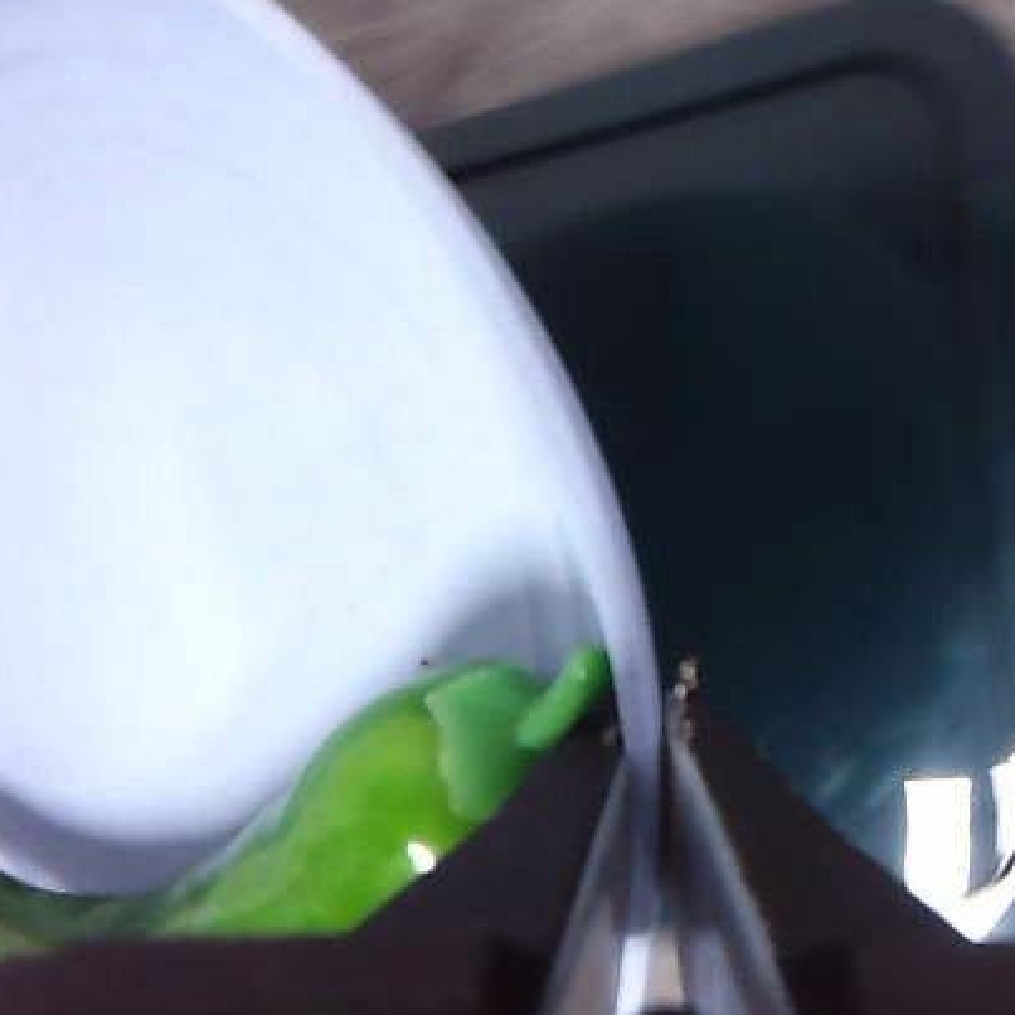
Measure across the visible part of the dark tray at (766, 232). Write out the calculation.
Actual size ≈ 13.7 cm
Edges: (705, 46), (932, 774)
Size in pixels = √((932 - 705)² + (774 - 46)²) = 763 px
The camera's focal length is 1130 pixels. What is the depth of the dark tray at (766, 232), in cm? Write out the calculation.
Distance from the camera = focal length · actual size / size in pixels = 1130 · 13.7 / 763 = 20.3 cm
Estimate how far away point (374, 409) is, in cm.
14.9
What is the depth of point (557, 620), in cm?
14.4
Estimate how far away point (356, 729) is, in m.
0.147
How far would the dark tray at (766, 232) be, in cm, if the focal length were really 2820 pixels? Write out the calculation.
Distance from the camera = focal length · actual size / size in pixels = 2820 · 13.7 / 763 = 50.6 cm
